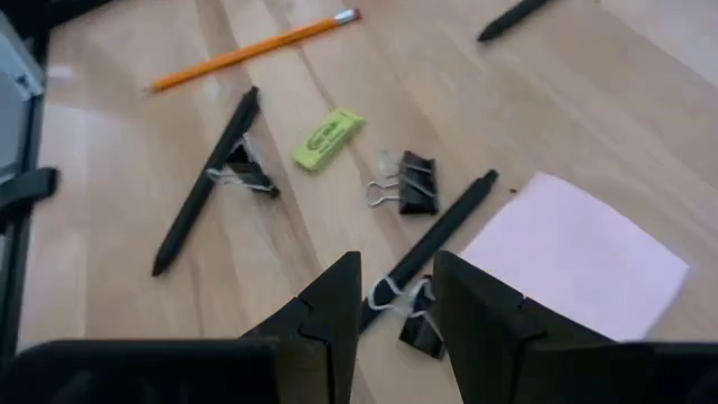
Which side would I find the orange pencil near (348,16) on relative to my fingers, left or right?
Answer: Looks like left.
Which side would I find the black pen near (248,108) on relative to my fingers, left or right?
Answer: Looks like left.
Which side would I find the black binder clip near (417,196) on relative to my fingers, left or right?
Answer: Looks like right.
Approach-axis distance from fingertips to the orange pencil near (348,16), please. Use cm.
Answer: 22.1 cm ahead.
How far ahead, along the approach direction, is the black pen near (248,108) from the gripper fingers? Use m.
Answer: Approximately 0.168 m.
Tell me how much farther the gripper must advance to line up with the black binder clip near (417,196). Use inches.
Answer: It's 3.4 in.
